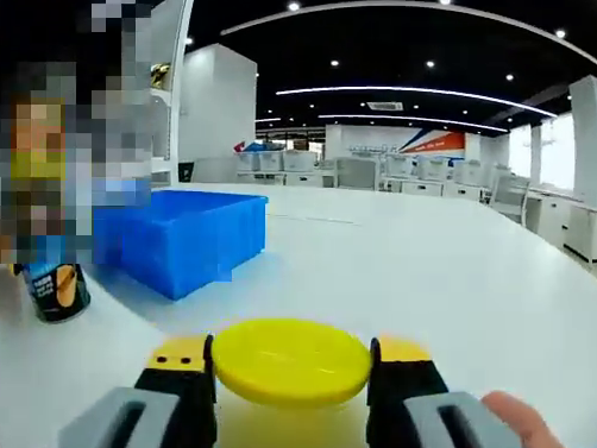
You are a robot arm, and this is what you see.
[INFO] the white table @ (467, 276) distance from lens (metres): 0.25
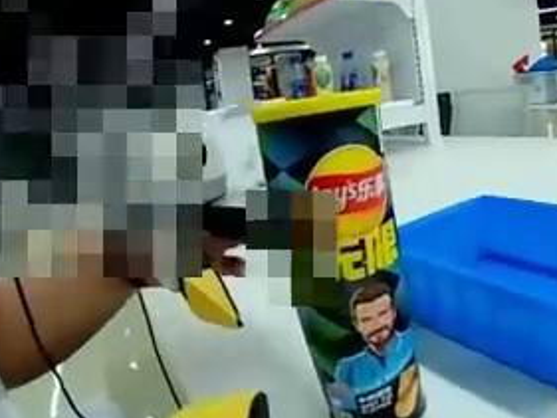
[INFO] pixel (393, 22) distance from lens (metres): 1.29
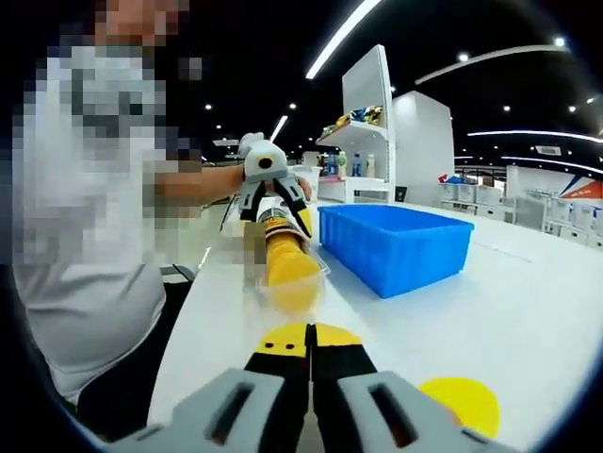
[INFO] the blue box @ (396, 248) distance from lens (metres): 0.17
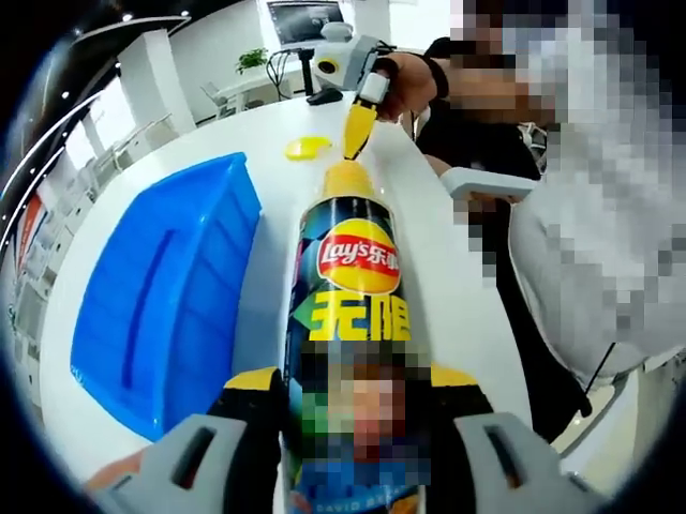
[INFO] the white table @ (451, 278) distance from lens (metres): 0.17
